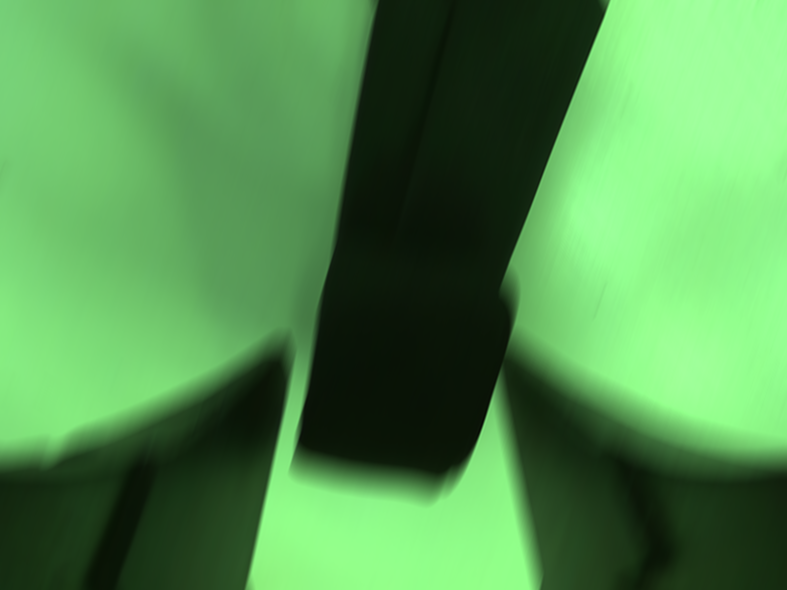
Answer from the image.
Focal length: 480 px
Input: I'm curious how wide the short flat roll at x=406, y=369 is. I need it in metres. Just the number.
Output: 0.043
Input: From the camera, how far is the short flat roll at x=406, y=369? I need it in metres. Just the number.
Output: 0.110
